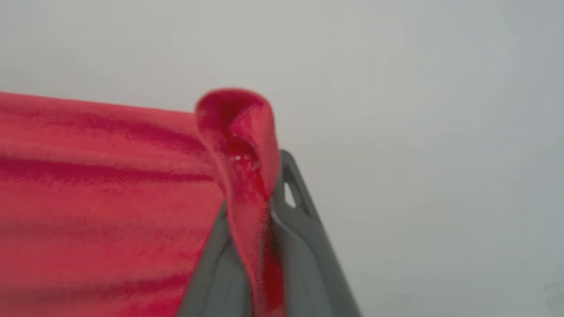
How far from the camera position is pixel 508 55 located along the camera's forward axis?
320 millimetres

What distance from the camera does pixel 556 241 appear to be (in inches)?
15.69

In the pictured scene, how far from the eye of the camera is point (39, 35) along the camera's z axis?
0.34 m

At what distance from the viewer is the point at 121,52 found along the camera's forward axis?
13.44 inches

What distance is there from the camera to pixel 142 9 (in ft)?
1.06

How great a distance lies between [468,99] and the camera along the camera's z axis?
1.115ft

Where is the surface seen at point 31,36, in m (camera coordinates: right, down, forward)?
(-0.250, -0.122, 0.341)

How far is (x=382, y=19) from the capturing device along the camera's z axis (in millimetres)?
314

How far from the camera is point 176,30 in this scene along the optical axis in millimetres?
330

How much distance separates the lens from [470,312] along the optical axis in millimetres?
449

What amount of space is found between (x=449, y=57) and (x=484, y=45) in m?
0.03

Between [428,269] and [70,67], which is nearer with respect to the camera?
[70,67]

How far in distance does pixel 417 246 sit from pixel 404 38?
229 mm

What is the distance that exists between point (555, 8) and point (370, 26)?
0.15 m

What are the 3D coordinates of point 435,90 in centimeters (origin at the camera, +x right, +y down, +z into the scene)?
(14.2, -6.4, 33.8)

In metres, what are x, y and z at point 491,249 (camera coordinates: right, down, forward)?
(0.229, 0.099, 0.409)

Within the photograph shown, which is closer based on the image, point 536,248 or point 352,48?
point 352,48

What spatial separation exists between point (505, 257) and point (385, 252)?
0.13 meters

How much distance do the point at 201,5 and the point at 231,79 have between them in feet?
0.23

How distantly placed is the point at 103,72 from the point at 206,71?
0.349ft

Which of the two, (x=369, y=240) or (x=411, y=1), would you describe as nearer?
(x=411, y=1)
